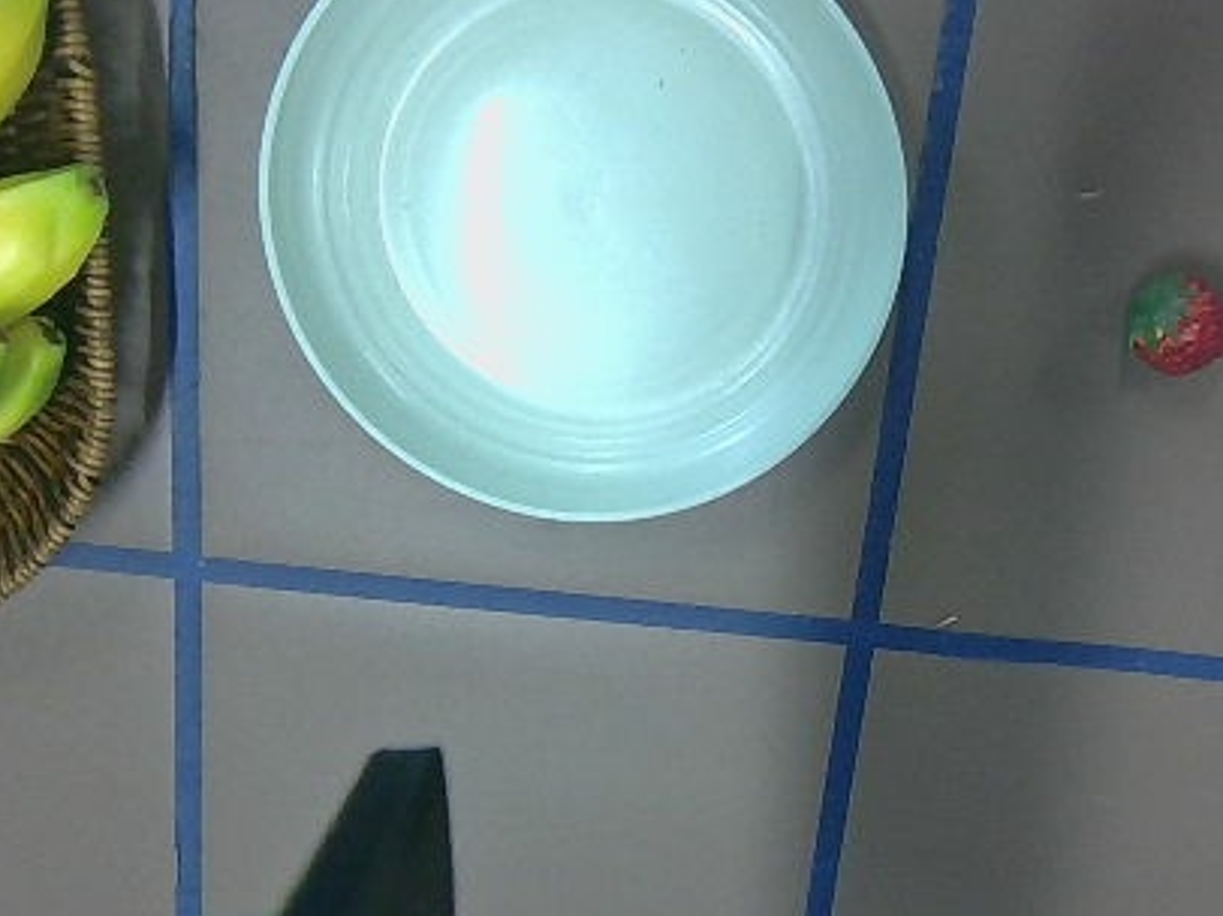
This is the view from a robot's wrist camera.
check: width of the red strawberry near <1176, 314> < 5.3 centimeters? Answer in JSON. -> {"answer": true}
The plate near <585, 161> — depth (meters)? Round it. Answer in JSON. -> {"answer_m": 0.44}
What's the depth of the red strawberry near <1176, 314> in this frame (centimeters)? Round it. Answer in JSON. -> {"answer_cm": 44}
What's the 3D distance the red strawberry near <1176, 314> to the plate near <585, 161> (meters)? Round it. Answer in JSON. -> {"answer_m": 0.19}
